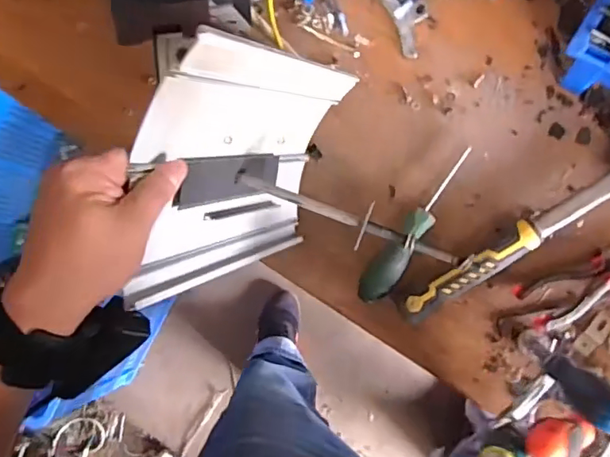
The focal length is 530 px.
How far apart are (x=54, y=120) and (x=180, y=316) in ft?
2.219

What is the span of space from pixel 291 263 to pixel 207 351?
75.5cm

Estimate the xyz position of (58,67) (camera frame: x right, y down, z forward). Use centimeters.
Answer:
(-30.5, -20.0, 65.7)

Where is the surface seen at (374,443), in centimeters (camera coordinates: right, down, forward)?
(15.5, 48.0, 118.3)

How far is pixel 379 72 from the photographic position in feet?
1.884

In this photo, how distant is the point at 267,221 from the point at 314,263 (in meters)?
0.087

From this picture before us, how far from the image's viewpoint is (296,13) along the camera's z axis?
58.9cm

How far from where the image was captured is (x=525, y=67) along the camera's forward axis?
54.9cm

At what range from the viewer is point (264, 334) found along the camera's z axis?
1201mm

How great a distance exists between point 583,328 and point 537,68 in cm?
26.7

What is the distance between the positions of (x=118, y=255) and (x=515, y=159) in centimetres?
41.4

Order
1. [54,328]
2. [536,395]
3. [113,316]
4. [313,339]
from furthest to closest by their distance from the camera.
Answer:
[313,339] > [536,395] > [113,316] > [54,328]

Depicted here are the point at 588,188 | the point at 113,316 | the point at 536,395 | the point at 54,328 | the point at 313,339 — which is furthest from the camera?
the point at 313,339

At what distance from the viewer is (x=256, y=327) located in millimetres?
1214

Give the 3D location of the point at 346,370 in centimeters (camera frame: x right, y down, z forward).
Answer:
(9.4, 32.1, 120.2)

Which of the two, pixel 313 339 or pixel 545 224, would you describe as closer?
pixel 545 224

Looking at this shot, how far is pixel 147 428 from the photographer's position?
125.9cm

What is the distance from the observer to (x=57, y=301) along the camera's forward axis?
0.973ft

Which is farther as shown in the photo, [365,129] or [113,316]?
[365,129]

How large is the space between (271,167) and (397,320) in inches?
8.91

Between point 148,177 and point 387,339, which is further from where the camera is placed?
point 387,339

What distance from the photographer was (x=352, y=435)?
1192 millimetres

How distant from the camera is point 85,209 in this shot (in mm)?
288
